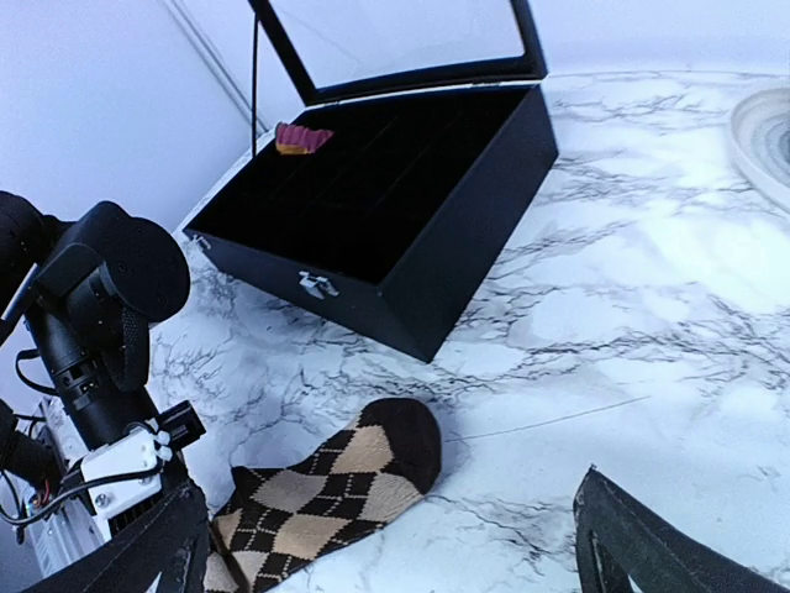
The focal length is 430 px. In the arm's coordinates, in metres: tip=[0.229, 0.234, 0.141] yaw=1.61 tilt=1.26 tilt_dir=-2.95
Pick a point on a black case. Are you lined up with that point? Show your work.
Black case: pixel (377, 231)
Going straight down, the gripper lands at: (500, 563)
Gap right in the picture ≈ -0.059 m
Gap up in the picture ≈ 0.268 m
Picture right, in the arm's axes = (cos(yaw), sin(yaw)) = (cos(1.61), sin(1.61)) = (-0.039, 0.999)
Picture up, in the arm's axes = (-sin(yaw), cos(yaw)) = (-0.999, -0.039)
Move = gap right · picture right + gap up · picture up = -0.059 · (-0.039, 0.999) + 0.268 · (-0.999, -0.039) = (-0.265, -0.069) m
New position = tip + move = (0.229, 0.234) + (-0.265, -0.069) = (-0.036, 0.165) m
Distance to move = √((-0.265)² + (-0.069)²) = 0.274 m
Lined up (within 0.02 m)? 0.274 ≥ 0.02, so no
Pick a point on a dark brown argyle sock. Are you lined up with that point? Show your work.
Dark brown argyle sock: pixel (291, 515)
Going straight down, the gripper lands at: (500, 563)
Gap right in the picture ≈ -0.127 m
Gap up in the picture ≈ 0.039 m
Picture right, in the arm's axes = (cos(yaw), sin(yaw)) = (cos(1.61), sin(1.61)) = (-0.039, 0.999)
Picture up, in the arm's axes = (-sin(yaw), cos(yaw)) = (-0.999, -0.039)
Move = gap right · picture right + gap up · picture up = -0.127 · (-0.039, 0.999) + 0.039 · (-0.999, -0.039) = (-0.034, -0.128) m
New position = tip + move = (0.229, 0.234) + (-0.034, -0.128) = (0.195, 0.106) m
Distance to move = √((-0.034)² + (-0.128)²) = 0.132 m
Lined up (within 0.02 m)? 0.132 ≥ 0.02, so no
